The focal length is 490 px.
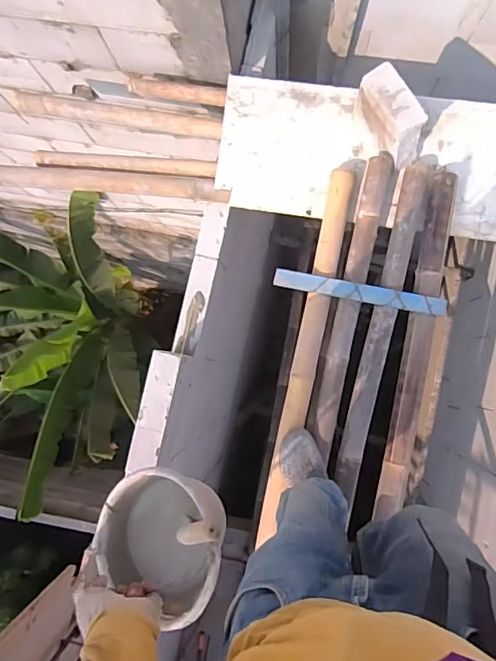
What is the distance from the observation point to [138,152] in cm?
201.3

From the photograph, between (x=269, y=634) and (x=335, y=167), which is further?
(x=335, y=167)

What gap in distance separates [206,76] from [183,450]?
1104 millimetres

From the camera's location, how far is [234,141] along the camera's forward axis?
4.457 feet

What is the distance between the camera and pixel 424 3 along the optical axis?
1.477 meters

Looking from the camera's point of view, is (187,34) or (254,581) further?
(187,34)

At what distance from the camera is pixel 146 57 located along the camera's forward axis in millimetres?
1393

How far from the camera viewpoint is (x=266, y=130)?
4.411 feet

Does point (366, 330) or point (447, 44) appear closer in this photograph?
point (366, 330)

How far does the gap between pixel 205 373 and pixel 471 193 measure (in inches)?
37.08

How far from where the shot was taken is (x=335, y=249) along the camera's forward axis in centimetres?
129.9

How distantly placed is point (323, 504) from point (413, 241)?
743mm

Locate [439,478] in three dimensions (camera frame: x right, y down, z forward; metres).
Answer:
(0.964, 0.747, 2.463)

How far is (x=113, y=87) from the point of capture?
5.240 ft

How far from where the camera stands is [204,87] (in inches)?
54.91

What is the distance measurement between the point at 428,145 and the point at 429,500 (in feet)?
6.257

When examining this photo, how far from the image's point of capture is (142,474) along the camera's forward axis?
0.849m

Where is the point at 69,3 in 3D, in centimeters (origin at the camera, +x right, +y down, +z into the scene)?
(-44.5, -81.6, 121.9)

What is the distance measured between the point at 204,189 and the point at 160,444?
2.370 feet

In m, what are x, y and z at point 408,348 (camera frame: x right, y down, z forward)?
(0.416, 0.046, 1.264)

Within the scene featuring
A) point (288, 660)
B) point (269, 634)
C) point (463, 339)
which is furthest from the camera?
point (463, 339)

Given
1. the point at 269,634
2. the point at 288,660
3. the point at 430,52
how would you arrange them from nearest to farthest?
1. the point at 288,660
2. the point at 269,634
3. the point at 430,52

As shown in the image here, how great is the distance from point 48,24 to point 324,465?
1.372 m
